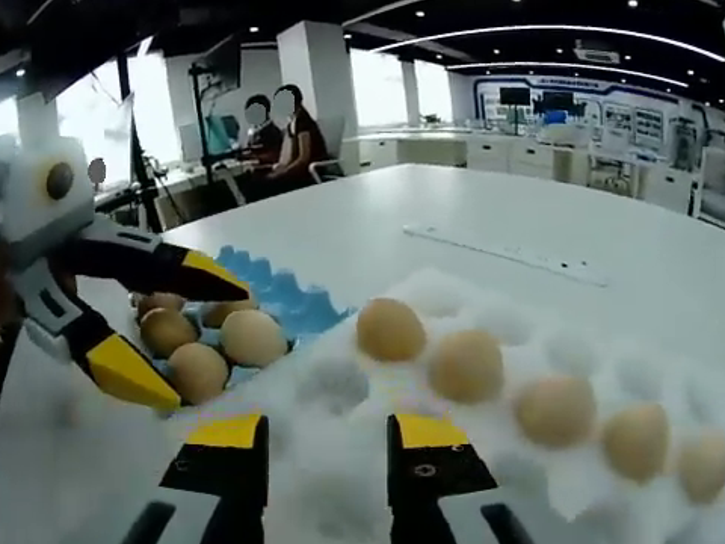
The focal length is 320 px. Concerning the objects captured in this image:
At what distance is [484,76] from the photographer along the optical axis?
596.3 cm

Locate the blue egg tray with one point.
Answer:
(292, 299)

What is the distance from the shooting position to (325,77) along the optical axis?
3736mm

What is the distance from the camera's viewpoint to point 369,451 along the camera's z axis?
123 mm

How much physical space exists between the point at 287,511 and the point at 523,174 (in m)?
2.632

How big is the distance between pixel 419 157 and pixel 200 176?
2.194 m

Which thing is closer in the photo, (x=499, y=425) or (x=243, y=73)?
(x=499, y=425)

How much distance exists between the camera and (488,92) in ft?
19.783

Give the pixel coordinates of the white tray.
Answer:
(594, 499)

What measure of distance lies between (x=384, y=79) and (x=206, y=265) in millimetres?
6371

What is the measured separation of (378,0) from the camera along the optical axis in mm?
3084

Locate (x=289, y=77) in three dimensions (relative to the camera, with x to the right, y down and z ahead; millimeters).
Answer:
(-963, -2743, 3808)

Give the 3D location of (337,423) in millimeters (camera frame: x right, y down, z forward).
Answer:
(-10, 71, 138)

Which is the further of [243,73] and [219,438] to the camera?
[243,73]

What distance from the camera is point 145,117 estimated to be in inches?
123.39

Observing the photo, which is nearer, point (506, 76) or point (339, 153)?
point (339, 153)

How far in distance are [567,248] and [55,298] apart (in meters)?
0.502

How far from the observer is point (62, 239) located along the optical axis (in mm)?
130

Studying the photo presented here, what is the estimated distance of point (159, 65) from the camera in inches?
118.98
